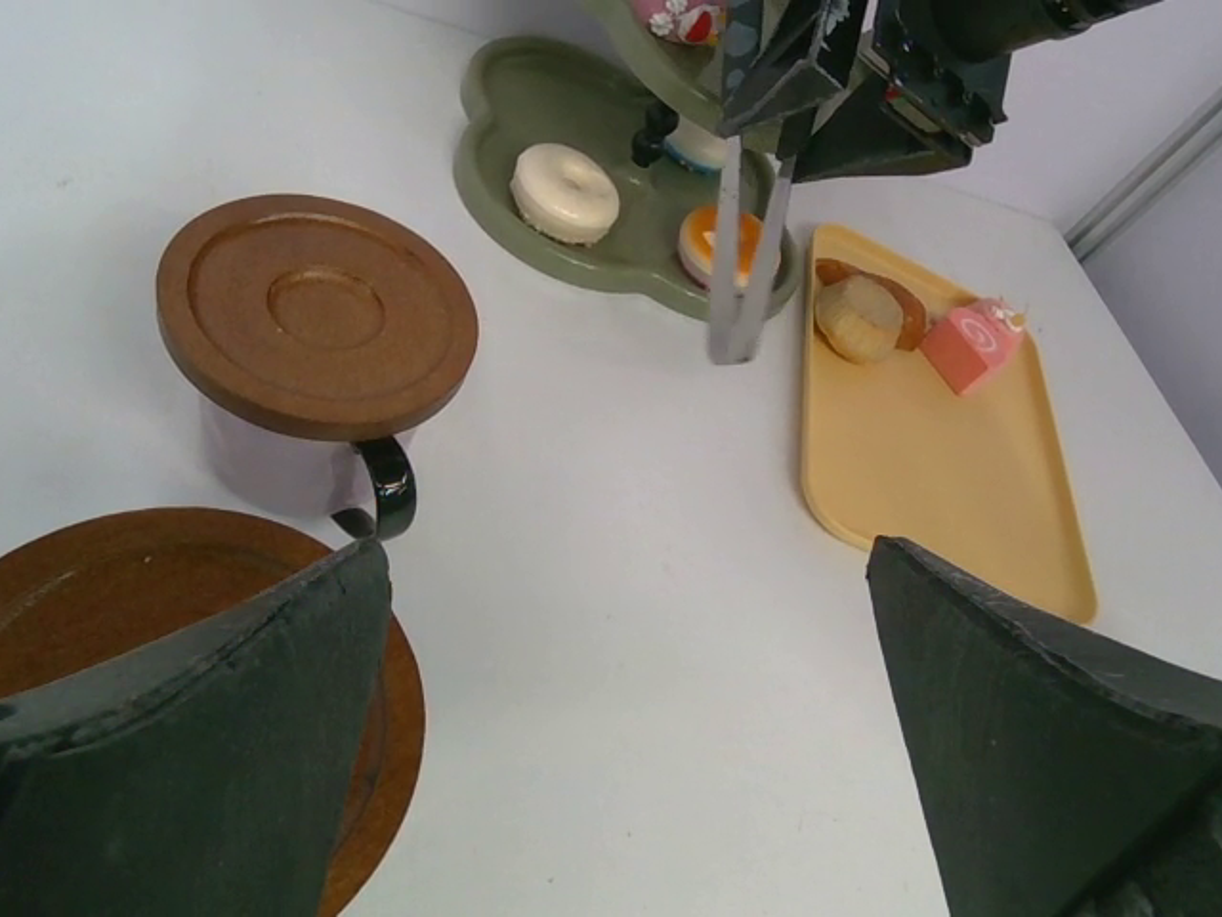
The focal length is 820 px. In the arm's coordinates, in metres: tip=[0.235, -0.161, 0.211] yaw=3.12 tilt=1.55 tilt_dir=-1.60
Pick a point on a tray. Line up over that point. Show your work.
Tray: at (934, 469)
Spot straight below the gripper: (395, 829)
Offset right in the picture ≈ 0.312 m
Offset up in the picture ≈ 0.260 m
Picture right, in the arm's axes = (cos(yaw), sin(yaw)) = (cos(3.12), sin(3.12)) = (-1.000, 0.022)
Picture up, in the arm's axes = (-sin(yaw), cos(yaw)) = (-0.022, -1.000)
Move = offset right × picture right + offset up × picture up = 0.312 × (-1.000, 0.022) + 0.260 × (-0.022, -1.000) = (-0.318, -0.253) m
New position = tip + move = (0.235, -0.161) + (-0.318, -0.253) = (-0.083, -0.414) m
Distance to move = √((-0.318)² + (-0.253)²) = 0.406 m
Already lined up (within 0.02 m)? 0.406 ≥ 0.02, so no
